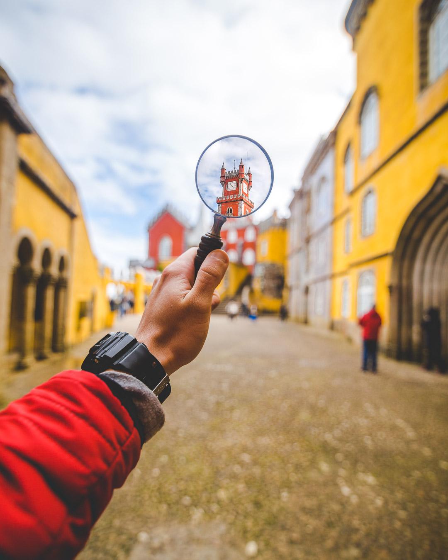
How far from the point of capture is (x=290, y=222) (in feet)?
102

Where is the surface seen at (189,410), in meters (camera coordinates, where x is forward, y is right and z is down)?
(5.46, -0.60, 2.28)

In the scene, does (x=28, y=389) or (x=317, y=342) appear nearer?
(x=28, y=389)

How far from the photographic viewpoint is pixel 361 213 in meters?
13.1

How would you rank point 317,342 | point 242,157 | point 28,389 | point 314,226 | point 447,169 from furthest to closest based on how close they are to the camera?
point 314,226
point 317,342
point 447,169
point 28,389
point 242,157

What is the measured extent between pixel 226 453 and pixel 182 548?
58.1 inches

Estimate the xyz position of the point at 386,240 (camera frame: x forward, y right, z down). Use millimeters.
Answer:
(10852, 5624, -1369)

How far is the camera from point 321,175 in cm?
1991

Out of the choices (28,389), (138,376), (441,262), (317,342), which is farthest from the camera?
(317,342)

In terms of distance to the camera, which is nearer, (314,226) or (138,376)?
(138,376)

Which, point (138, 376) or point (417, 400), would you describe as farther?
point (417, 400)

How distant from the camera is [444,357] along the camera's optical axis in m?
9.09

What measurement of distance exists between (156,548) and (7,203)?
6.34 metres

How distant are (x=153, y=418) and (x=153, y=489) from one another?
3.15m

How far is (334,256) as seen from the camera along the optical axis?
58.2 feet

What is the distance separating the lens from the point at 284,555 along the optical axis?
2.61 meters

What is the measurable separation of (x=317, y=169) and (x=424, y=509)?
20381 mm

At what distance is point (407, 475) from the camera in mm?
3639

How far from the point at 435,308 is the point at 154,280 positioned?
10.1 meters

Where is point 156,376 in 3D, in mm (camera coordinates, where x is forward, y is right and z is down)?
(939, -202, 290)

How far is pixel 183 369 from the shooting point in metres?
8.32

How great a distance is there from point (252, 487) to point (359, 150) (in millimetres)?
13861

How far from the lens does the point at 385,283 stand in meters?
10.9
